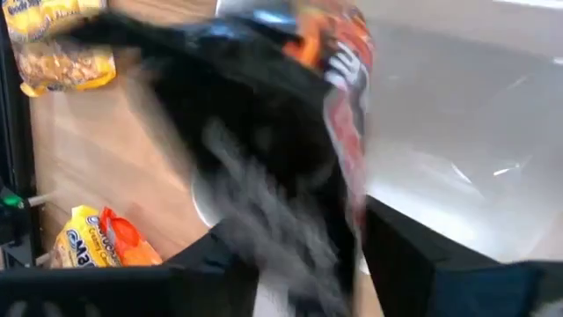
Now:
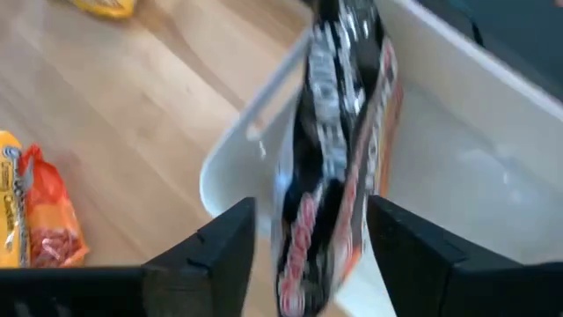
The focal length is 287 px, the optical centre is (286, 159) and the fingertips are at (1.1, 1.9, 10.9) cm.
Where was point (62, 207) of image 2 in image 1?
[143, 247]
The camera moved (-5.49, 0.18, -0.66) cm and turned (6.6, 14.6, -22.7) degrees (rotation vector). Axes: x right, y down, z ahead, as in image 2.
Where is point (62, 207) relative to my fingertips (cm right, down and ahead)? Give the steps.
Same point in image 1: (143, 247)
Lens distortion: small
Without the rotation = (143, 247) rotated by (-6.6, -14.6, 22.7) degrees = (-9, 211)
Disparity in x = -9 − 62 = -71 px
Pixels from centre = -9 − 286 = -295 px
Depth = (focal length × move right − pixels from centre × move ahead) ÷ disparity = (287 × (-5.49) − (-295) × (-0.66)) ÷ (-71) = (-1575.63 − 194.7) ÷ (-71) = -1770.33 ÷ (-71) = 24.9 cm
Right of the camera ≈ -19.7 cm
Down from the camera ≈ 4.3 cm
From the fingertips = (right, down, depth) − fingertips = (-19.7, 4.3, 24.9) − (1.1, 1.9, 10.9) = (-20.8, 2.4, 14.0) cm
Would the fingertips close on that exact spot? no
